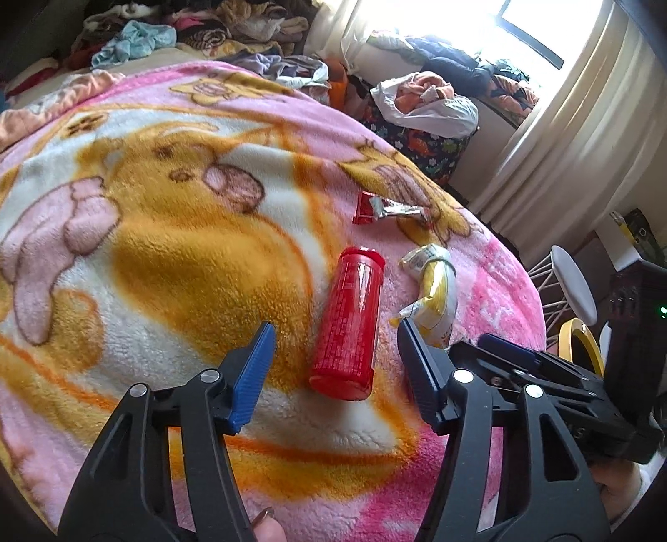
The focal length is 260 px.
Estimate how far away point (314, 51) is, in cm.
117.7
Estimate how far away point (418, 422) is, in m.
0.134
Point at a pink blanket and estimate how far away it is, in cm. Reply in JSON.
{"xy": [146, 234], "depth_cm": 13.8}
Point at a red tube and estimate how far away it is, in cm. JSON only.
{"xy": [350, 321], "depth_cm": 12.8}
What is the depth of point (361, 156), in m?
0.298
